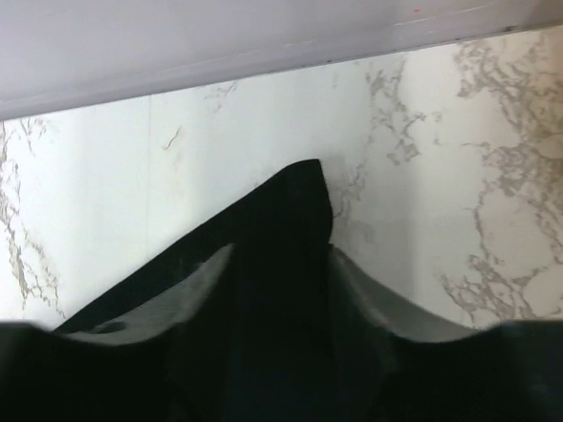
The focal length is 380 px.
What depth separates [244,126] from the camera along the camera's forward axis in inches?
6.84

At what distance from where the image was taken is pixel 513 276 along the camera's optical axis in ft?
0.445

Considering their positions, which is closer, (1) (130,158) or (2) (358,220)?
(2) (358,220)

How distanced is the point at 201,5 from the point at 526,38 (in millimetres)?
129

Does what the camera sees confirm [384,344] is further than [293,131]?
No

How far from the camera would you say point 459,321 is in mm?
139

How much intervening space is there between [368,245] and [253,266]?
0.048 m

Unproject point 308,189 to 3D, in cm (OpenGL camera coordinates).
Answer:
(1.1, 0.9, -15.9)

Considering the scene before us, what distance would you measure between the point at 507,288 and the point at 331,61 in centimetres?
11.8

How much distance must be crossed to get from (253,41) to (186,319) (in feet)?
0.434

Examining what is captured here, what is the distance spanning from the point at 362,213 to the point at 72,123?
0.537 ft

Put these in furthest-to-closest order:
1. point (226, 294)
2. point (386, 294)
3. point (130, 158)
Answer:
point (130, 158), point (226, 294), point (386, 294)

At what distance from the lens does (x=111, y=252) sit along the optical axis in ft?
0.609

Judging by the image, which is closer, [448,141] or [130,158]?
[448,141]

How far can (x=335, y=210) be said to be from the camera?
15.7 cm

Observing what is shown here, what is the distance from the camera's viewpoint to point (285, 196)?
6.28 inches

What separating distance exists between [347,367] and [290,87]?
121mm

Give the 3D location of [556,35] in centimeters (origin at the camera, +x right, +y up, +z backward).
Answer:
(10.7, 6.8, -14.2)

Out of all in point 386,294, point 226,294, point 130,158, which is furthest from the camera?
point 130,158

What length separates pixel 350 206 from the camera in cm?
15.6

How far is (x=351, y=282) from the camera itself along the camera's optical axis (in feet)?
0.344

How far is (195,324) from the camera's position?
8.3cm

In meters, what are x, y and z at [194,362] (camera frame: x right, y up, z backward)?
(-0.019, -0.033, -0.082)
